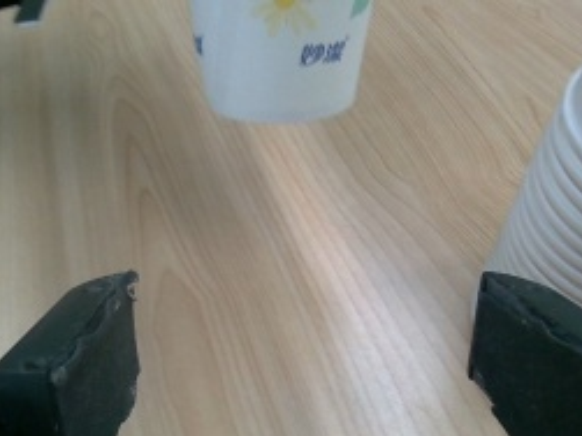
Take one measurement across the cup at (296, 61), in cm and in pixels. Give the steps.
Actual size ≈ 5.0 cm
Edge pixels: (202, 61), (360, 61)
Apparent size = 360 - 202 = 158 px
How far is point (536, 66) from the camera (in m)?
0.305
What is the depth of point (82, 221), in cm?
26.6
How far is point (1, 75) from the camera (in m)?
0.354
